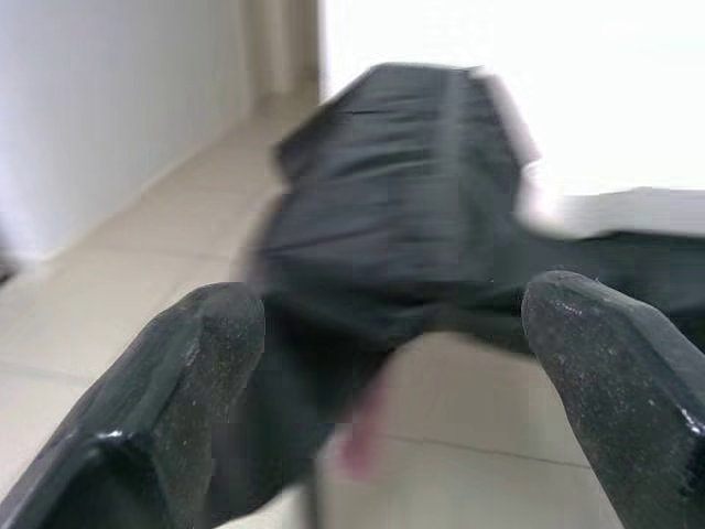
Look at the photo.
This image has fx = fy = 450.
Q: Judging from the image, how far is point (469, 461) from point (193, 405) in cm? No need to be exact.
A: 93 centimetres.
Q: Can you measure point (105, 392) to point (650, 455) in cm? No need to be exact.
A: 8 centimetres.
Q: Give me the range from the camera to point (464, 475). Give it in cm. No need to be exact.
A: 87 centimetres.
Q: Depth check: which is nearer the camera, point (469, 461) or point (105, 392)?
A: Point (105, 392).
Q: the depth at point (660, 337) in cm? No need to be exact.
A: 7 centimetres.
